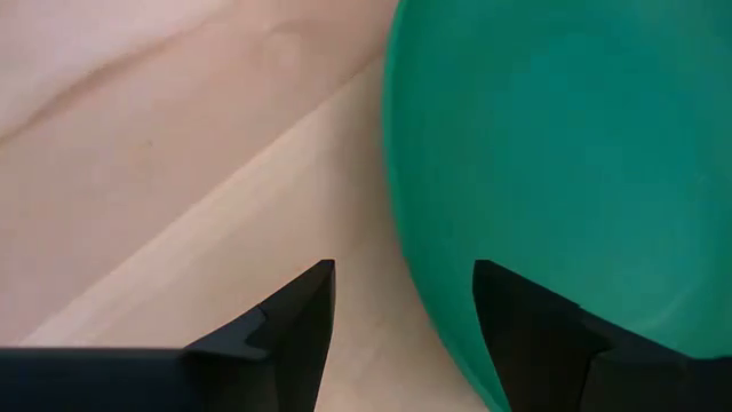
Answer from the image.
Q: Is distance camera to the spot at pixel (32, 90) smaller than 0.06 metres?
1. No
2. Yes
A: 1
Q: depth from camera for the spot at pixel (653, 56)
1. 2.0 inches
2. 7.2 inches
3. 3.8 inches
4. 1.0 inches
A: 2
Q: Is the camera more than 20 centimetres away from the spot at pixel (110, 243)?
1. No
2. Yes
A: 1
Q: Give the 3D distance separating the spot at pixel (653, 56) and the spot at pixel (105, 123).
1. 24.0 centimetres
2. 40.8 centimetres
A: 1
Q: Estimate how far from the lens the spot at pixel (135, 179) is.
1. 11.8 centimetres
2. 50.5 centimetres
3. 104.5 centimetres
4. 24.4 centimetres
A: 1
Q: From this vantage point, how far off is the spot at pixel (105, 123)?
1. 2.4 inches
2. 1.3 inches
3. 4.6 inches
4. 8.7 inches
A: 3
